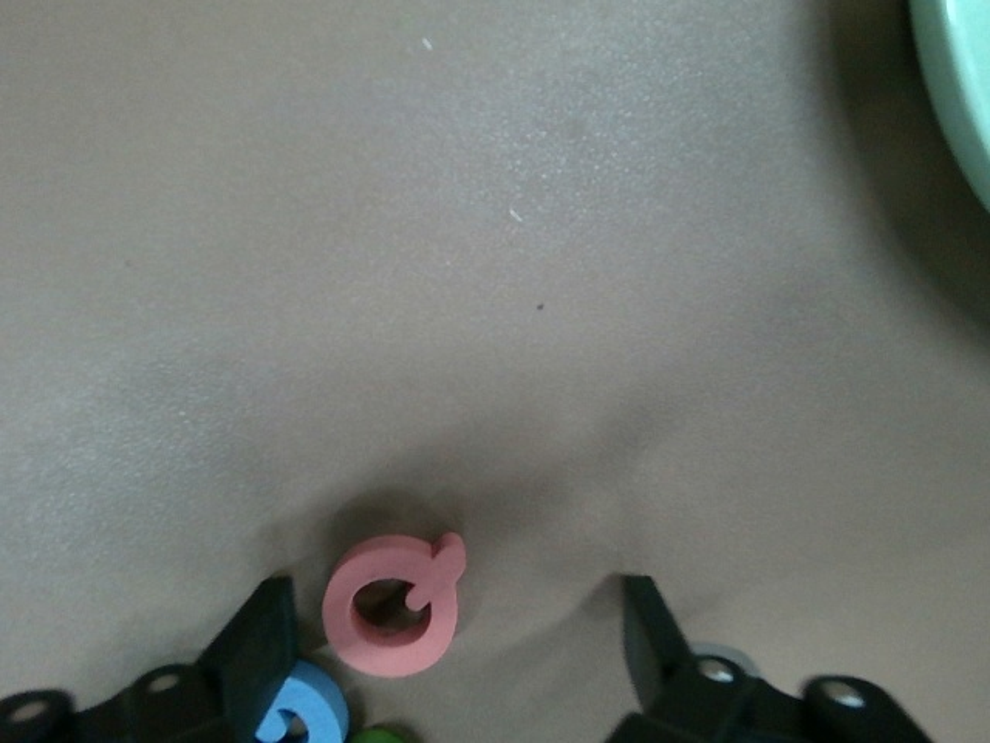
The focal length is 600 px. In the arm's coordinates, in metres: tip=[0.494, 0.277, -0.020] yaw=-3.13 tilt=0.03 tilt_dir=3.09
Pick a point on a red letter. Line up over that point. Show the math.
Red letter: at (393, 602)
Going straight down, the gripper lands at: (459, 592)
Gap right in the picture ≈ -0.016 m
Gap up in the picture ≈ 0.004 m
Picture right, in the arm's axes = (cos(yaw), sin(yaw)) = (cos(-3.13), sin(-3.13)) = (-1.000, -0.012)
Picture up, in the arm's axes = (-sin(yaw), cos(yaw)) = (0.012, -1.000)
Move = gap right × picture right + gap up × picture up = -0.016 × (-1.000, -0.012) + 0.004 × (0.012, -1.000) = (0.016, -0.004) m
Target = tip + move = (0.494, 0.277) + (0.016, -0.004) = (0.510, 0.273) m
Distance to move = √(0.016² + (-0.004)²) = 0.016 m
Lined up to begin with (within 0.02 m)? 0.016 < 0.02, so yes
